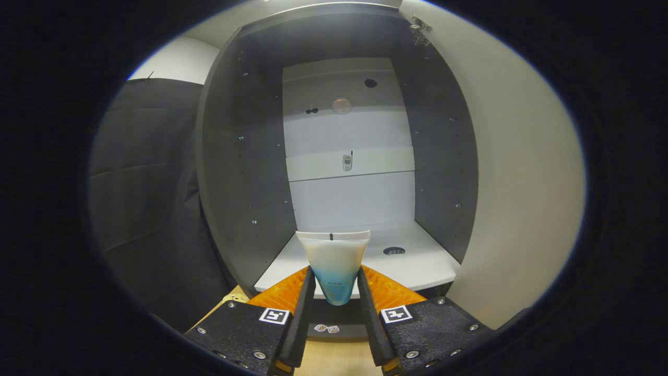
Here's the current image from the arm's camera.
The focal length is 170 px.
> What distance is the tube at pixel (x=335, y=266) from the camera at, in metres? Just the number.
0.115
> what depth is the cabinet at pixel (x=245, y=156) at
(in metres) Just the number.
0.250
> Tell me if pixel (x=364, y=154) is farther away than pixel (x=431, y=164).
Yes
> Is the camera closer to pixel (x=341, y=208) than to pixel (x=446, y=125)?
No
> Depth to pixel (x=357, y=200), please. (in metres) Just the number.
0.433
> Tell me the distance from the camera to pixel (x=412, y=214). (in metres) Just the number.
0.434
> How much distance separates the camera from pixel (x=405, y=218), in metres? Just the number.
0.437
